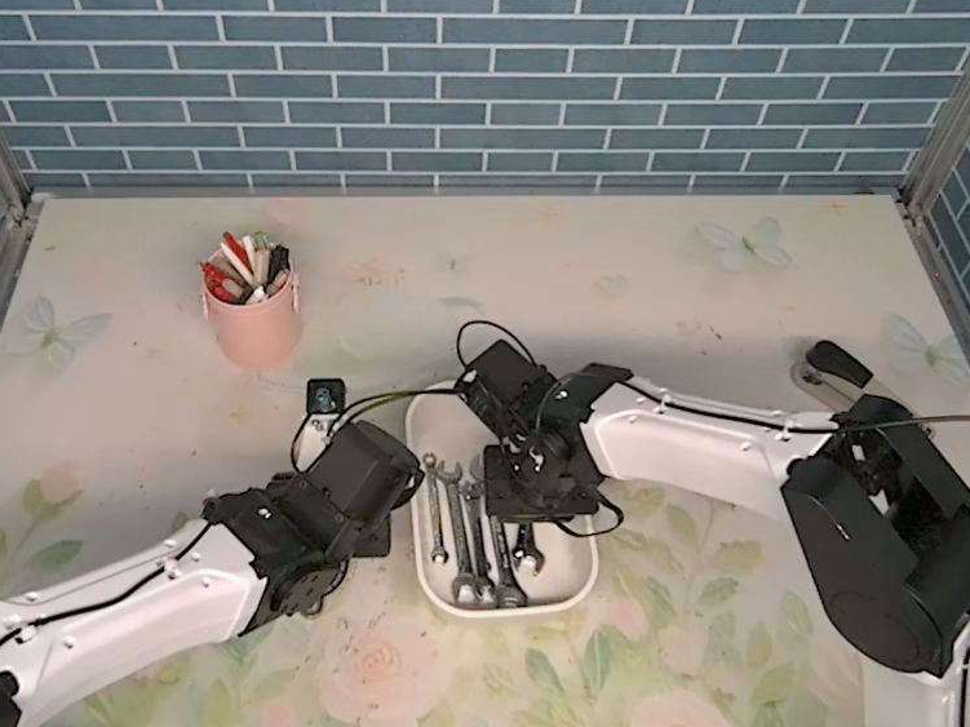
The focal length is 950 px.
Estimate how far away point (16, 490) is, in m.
0.967
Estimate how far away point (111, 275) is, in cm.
115.9
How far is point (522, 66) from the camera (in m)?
1.114
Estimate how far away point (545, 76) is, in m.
1.124
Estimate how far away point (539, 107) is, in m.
1.161
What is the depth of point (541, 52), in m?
1.101
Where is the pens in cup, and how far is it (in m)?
(249, 267), 1.032 m
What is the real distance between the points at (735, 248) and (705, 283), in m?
0.073
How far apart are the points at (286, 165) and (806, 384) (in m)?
0.686
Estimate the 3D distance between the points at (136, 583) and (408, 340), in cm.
58.9
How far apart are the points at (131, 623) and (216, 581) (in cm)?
6.1
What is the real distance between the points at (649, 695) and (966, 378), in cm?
52.9
